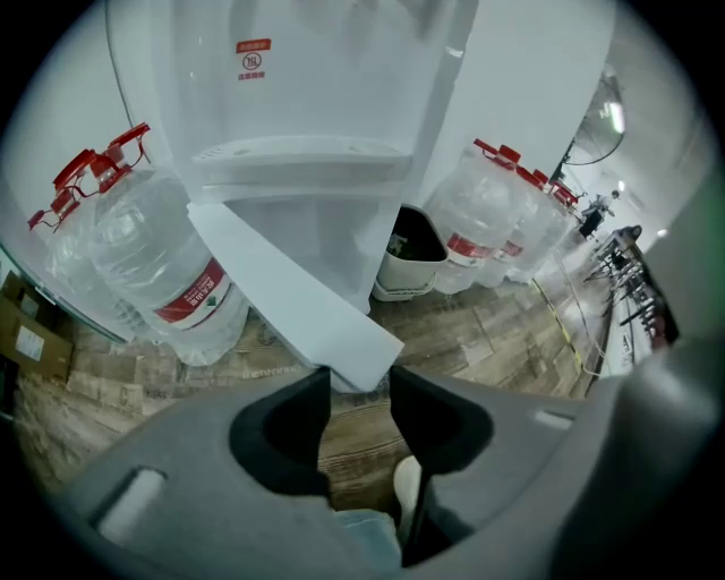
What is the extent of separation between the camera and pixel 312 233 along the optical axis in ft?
1.502

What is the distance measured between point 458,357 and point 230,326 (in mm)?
678

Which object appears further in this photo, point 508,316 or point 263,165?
point 508,316

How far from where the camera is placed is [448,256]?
414 millimetres

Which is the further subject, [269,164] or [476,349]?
[476,349]

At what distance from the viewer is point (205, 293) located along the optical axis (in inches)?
10.93

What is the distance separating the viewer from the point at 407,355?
0.481m

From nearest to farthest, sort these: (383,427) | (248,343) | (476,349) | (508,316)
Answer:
(383,427)
(248,343)
(476,349)
(508,316)

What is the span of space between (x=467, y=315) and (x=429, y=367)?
27.0 cm

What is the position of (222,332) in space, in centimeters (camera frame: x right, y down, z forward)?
(-35.5, 11.5, 35.5)

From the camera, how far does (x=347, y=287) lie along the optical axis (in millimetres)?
496

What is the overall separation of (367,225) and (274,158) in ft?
0.687

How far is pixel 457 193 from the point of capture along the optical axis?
388 millimetres

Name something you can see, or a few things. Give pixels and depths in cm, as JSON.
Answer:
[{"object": "small dark-lined bin", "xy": [409, 254], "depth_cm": 49.7}]

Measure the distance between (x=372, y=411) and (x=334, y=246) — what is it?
1.556 ft

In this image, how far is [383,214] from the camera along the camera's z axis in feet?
0.892

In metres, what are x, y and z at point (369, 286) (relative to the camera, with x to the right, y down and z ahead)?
(0.018, -0.003, 0.451)

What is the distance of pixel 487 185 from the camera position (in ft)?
1.063
